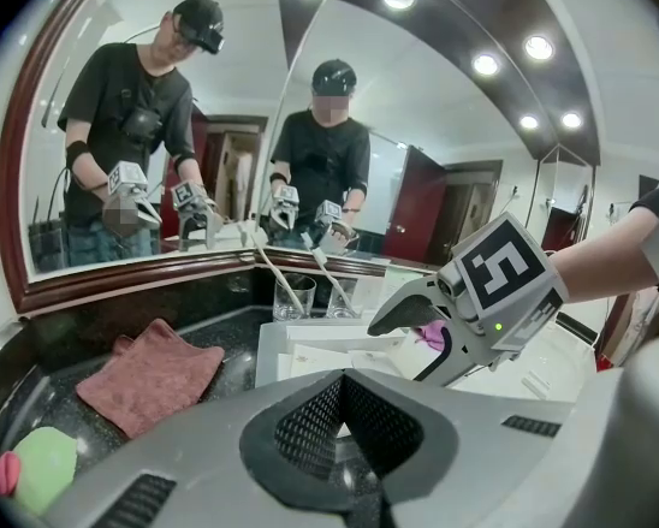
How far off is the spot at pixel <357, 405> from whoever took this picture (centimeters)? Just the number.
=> 7.8
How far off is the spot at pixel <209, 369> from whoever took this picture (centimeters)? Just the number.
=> 19.3
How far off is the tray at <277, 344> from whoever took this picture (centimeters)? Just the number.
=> 24.0
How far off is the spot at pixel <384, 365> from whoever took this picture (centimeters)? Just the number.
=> 21.8
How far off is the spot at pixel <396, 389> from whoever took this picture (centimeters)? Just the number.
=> 6.7
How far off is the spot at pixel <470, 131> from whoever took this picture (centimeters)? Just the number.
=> 120.1
